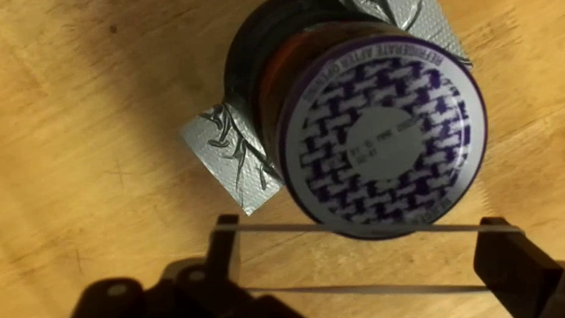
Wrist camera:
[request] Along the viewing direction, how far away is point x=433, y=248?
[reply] approximately 31 centimetres
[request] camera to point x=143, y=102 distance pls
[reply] approximately 26 centimetres
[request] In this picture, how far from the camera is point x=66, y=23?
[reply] approximately 24 centimetres
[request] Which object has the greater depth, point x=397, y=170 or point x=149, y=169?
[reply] point x=149, y=169
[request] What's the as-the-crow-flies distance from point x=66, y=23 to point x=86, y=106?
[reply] approximately 5 centimetres
